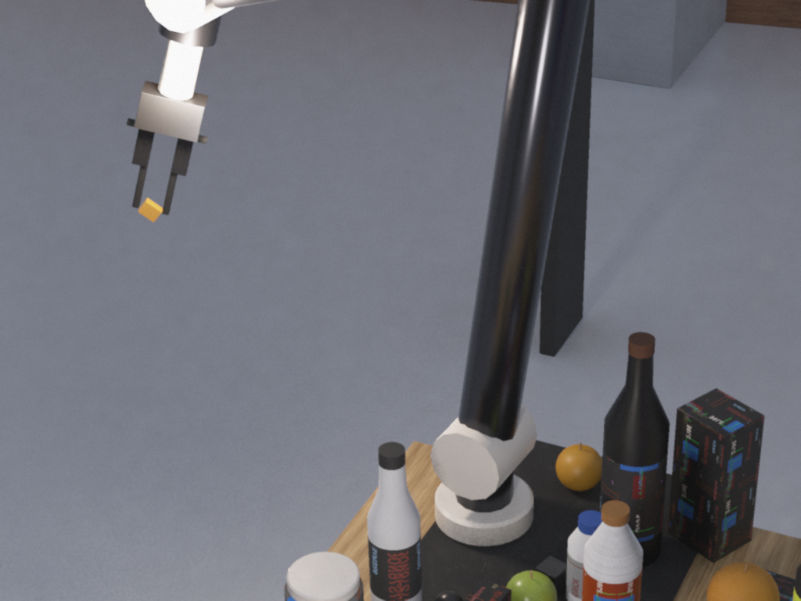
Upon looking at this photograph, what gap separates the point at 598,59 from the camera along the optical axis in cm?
479.7

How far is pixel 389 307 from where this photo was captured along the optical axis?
372.6 centimetres

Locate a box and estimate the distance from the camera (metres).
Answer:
(715,474), 1.941 metres

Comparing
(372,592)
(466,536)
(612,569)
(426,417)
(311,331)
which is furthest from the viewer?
(311,331)

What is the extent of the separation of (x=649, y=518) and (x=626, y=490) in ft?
0.172

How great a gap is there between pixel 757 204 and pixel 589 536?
2.379 metres

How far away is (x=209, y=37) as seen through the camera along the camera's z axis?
202.5 centimetres

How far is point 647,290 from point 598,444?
24.44 inches

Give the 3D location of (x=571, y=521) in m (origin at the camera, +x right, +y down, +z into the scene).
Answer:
(0.214, 0.277, 2.075)

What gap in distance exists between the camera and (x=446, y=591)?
1915 mm

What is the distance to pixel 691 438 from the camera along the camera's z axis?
76.94 inches

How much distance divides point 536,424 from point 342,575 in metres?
1.541

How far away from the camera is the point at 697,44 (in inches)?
193.76

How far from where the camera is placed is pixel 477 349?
1.922 meters

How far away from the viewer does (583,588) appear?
1837 millimetres

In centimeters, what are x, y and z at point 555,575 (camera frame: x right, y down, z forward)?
(18.2, 32.2, 194.0)

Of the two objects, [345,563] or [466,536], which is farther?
[466,536]

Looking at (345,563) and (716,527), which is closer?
(345,563)
